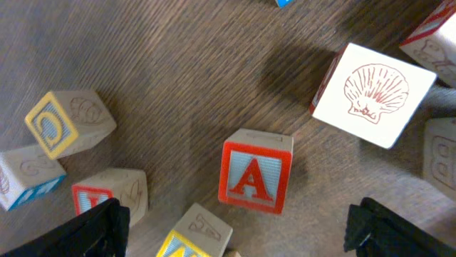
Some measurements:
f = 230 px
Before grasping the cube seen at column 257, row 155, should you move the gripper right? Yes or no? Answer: Yes
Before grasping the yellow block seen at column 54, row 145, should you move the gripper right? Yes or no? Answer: No
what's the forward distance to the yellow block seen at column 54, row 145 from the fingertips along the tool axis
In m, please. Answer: 0.046 metres along the approach axis.
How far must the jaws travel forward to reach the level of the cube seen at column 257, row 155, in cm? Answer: Close to 1.3 centimetres.
